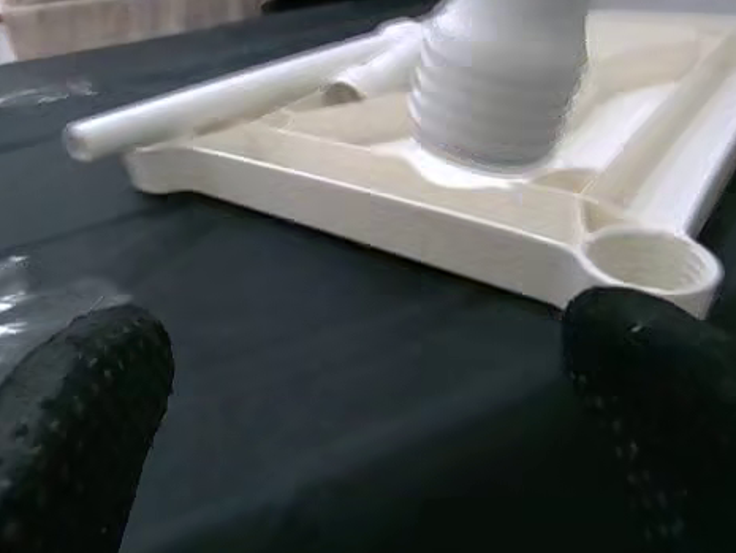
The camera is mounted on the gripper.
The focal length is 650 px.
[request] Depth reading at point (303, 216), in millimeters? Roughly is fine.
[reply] Roughly 355 mm.
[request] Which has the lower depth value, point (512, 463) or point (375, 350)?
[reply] That's point (512, 463).
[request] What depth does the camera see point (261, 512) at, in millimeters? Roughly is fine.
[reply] The camera is 201 mm from point (261, 512).
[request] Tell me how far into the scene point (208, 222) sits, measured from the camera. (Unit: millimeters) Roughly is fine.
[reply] Somewhere near 372 mm.
